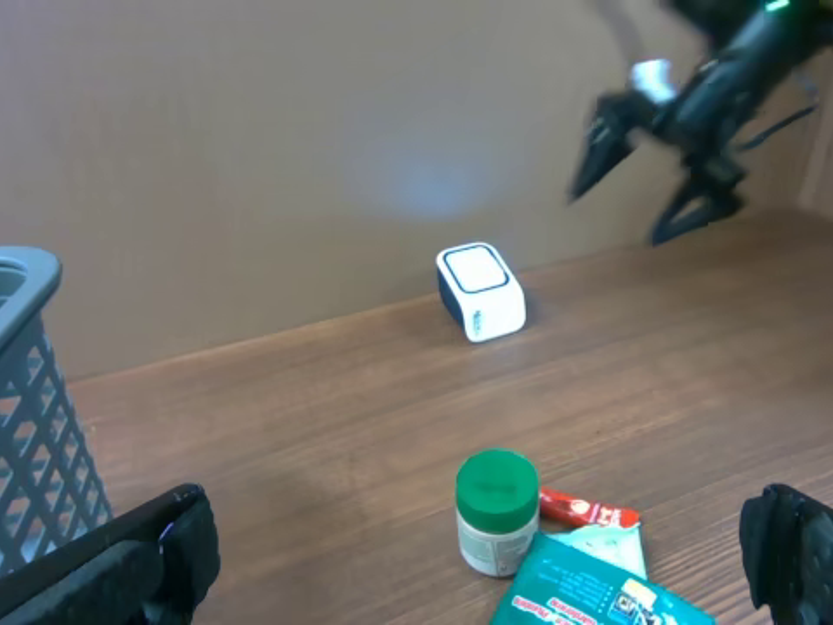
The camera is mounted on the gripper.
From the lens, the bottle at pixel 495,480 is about 43.5 cm away.
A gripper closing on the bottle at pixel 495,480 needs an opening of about 6.0 cm.
